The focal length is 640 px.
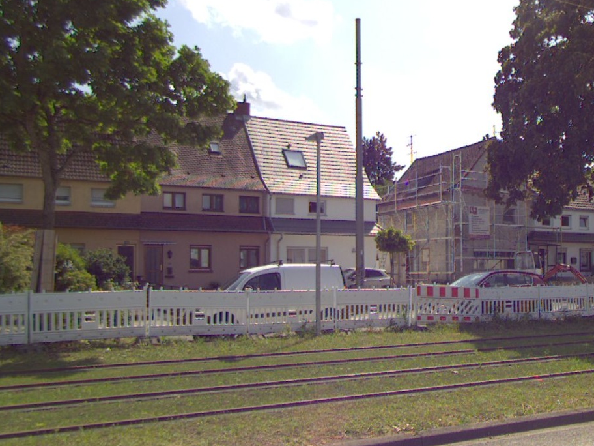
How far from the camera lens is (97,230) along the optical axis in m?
31.4

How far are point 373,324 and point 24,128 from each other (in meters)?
8.69

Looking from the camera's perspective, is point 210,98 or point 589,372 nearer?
point 589,372

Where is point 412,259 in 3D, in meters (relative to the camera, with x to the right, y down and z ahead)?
(7.71, 2.35, 41.99)

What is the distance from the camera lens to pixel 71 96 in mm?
14104

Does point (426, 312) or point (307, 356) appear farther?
point (426, 312)

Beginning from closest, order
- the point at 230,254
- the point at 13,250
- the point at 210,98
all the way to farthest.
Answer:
the point at 210,98
the point at 13,250
the point at 230,254

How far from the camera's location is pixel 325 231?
3572 centimetres

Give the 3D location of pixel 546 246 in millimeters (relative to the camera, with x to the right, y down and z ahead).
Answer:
(16980, 1471, 41818)

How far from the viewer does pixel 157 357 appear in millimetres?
11429

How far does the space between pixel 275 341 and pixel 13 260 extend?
465 inches

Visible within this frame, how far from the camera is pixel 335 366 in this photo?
33.6 feet

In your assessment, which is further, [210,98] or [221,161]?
[221,161]

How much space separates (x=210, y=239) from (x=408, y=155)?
20.4m

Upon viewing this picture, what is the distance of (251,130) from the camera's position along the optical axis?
38.2 meters

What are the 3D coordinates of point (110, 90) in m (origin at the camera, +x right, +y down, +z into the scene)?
(-3.62, -2.49, 13.45)

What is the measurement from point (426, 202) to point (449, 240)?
9.28 feet

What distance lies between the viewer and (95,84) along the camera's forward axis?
13390 millimetres

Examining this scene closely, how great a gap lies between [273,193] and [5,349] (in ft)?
76.0

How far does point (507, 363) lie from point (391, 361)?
189 cm

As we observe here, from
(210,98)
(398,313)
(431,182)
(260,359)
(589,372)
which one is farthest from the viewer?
(431,182)

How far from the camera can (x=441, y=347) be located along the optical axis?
1186 centimetres

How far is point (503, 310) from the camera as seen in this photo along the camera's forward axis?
17183mm
